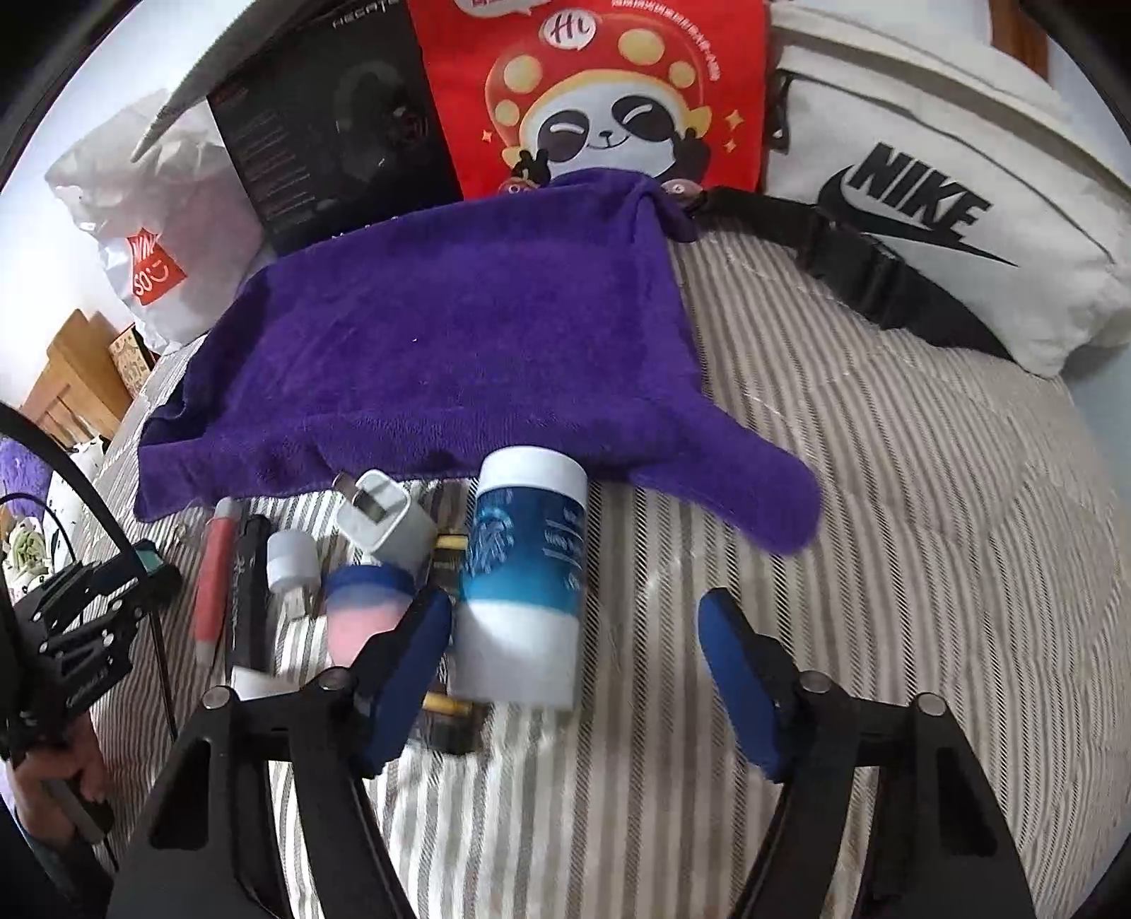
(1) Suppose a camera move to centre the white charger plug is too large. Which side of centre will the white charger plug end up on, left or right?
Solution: Right
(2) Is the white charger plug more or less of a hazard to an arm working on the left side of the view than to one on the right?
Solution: More
